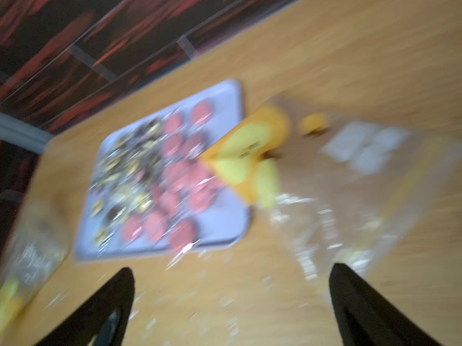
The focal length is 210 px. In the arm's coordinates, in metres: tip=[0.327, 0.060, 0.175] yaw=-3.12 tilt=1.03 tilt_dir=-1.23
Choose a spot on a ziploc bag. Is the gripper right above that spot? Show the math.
Ziploc bag: pixel (340, 178)
Where the gripper would land: (299, 278)
Offset right in the image ≈ 0.060 m
Offset up in the image ≈ 0.075 m
Image right, in the arm's axes = (cos(yaw), sin(yaw)) = (cos(-3.12), sin(-3.12)) = (-1.000, -0.022)
Image up, in the arm's axes = (-sin(yaw), cos(yaw)) = (0.022, -1.000)
Move = offset right × image right + offset up × image up = 0.060 × (-1.000, -0.022) + 0.075 × (0.022, -1.000) = (-0.058, -0.076) m
New position = tip + move = (0.327, 0.060) + (-0.058, -0.076) = (0.269, -0.016) m
Distance to move = √((-0.058)² + (-0.076)²) = 0.096 m
Lined up (within 0.02 m)? 0.096 ≥ 0.02, so no
